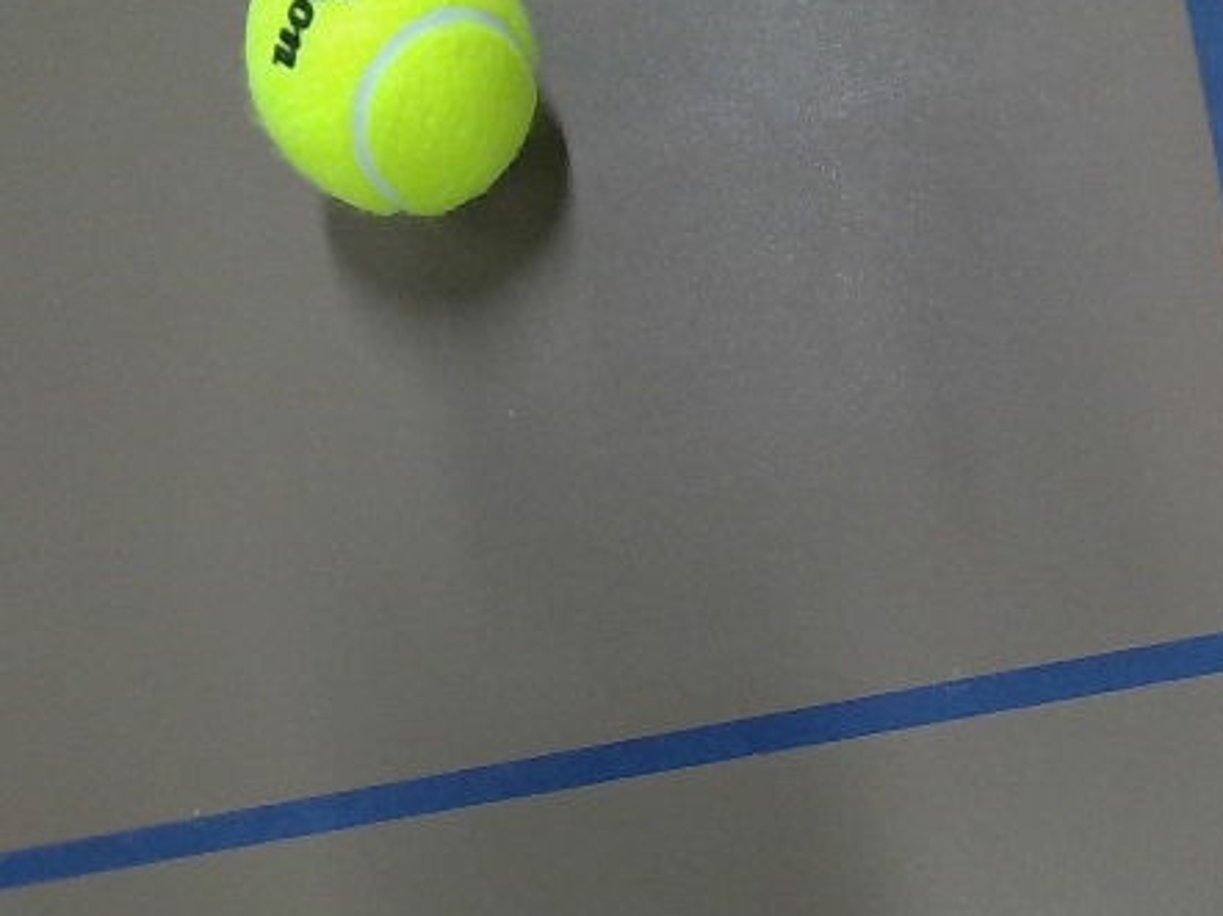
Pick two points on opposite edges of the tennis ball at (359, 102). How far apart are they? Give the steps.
True size ≈ 6.4 cm
Edge pixels: (255, 102), (535, 102)
Size in the image = 535 − 255 = 280 px
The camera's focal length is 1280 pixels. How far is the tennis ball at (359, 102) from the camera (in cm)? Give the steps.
Depth = focal length × true size ÷ size in the image = 1280 × 6.4 ÷ 280 = 29.3 cm
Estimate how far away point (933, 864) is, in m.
0.335
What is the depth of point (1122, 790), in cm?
33.1
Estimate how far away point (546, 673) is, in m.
0.344
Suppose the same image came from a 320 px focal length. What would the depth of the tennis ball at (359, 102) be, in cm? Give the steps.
Depth = focal length × true size ÷ size in the image = 320 × 6.4 ÷ 280 = 7.3 cm
